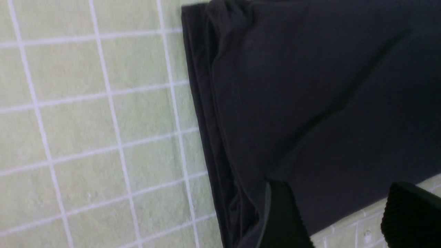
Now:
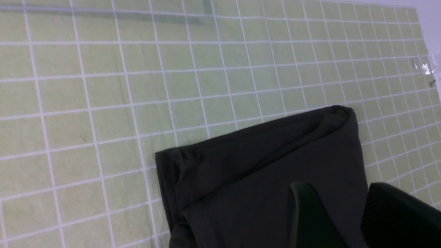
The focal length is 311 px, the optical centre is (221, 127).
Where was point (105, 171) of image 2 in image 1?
[103, 28]
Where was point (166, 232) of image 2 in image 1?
[195, 129]
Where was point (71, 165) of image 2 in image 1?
[46, 9]
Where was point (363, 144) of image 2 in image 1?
out of view
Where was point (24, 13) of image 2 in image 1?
out of view
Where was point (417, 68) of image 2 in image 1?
out of view
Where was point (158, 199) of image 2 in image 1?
[184, 82]
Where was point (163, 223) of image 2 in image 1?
[190, 115]
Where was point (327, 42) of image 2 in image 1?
out of view
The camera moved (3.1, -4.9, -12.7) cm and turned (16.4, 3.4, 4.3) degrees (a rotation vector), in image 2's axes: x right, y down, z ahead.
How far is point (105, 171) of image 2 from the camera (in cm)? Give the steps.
Same point in image 1: (103, 28)
Lens distortion: small
Without the rotation = (103, 28) rotated by (-16.4, -3.4, -4.3) degrees = (83, 128)
Shift in y = 128 - 171 = -43 px
Pixels from centre = 128 - 127 = 1 px
Depth = (focal length * move down - pixels from centre * move ahead) / shift = (311 * (-4.9) - 1 * (-12.7)) / (-43) = (-1523.9 - (-12.7)) / (-43) = -1511.2 / (-43) = 35.1 cm
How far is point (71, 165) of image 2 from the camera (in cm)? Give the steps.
Same point in image 1: (46, 9)
Lens distortion: small
Without the rotation = (46, 9) rotated by (-16.4, -3.4, -4.3) degrees = (27, 114)
Shift in y = 114 - 165 = -51 px
Pixels from centre = 114 - 127 = -13 px
Depth = (focal length * move down - pixels from centre * move ahead) / shift = (311 * (-4.9) - (-13) * (-12.7)) / (-51) = (-1523.9 - 165.1) / (-51) = -1689 / (-51) = 33.1 cm
